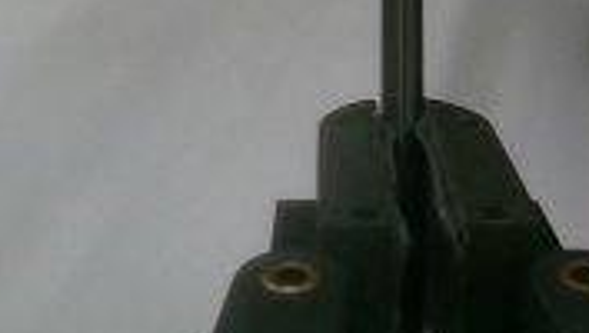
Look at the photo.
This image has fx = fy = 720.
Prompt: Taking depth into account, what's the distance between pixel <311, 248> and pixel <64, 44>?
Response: about 8.1 inches

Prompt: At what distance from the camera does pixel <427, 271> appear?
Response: about 3.5 inches

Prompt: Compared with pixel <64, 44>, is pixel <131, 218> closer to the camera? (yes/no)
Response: yes

